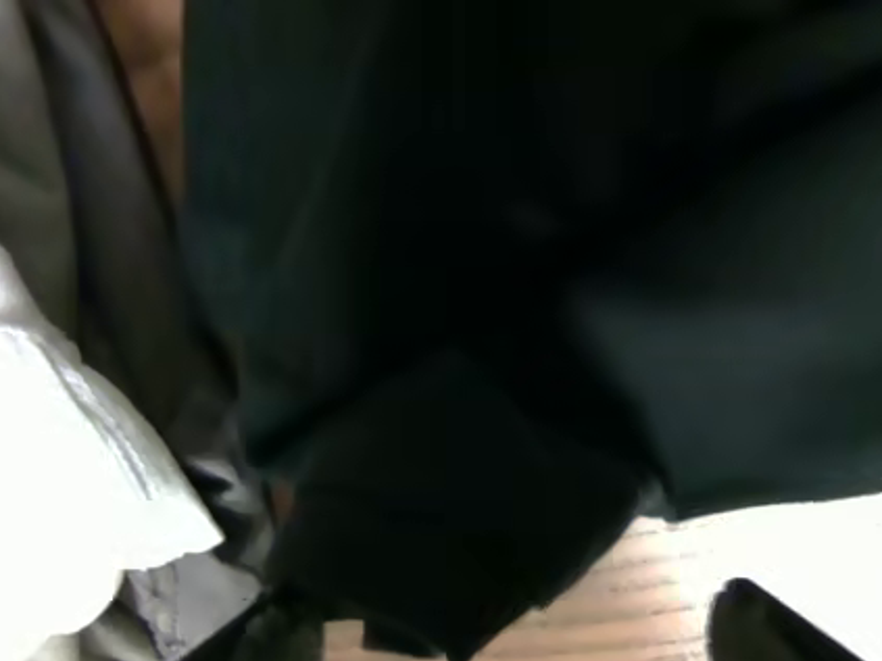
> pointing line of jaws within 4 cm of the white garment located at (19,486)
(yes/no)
no
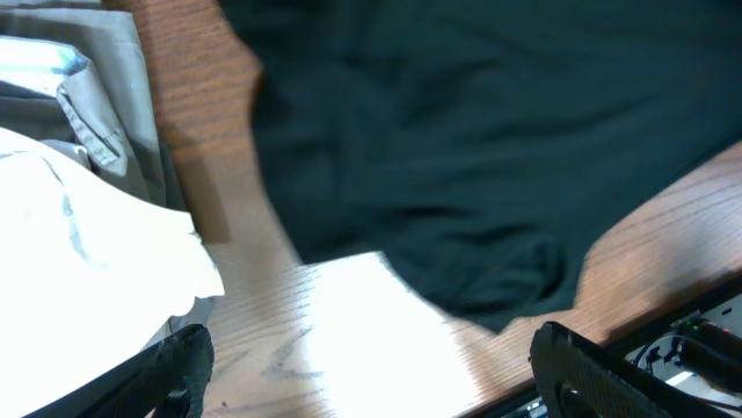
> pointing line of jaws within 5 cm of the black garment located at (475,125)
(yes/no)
no
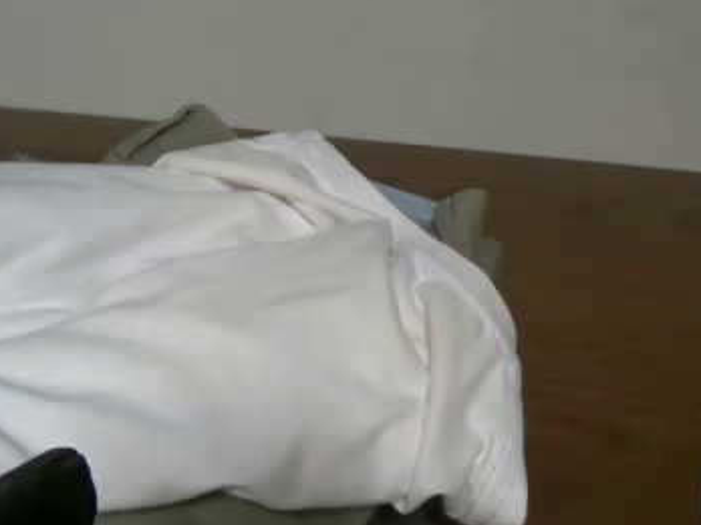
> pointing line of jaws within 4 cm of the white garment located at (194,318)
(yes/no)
no
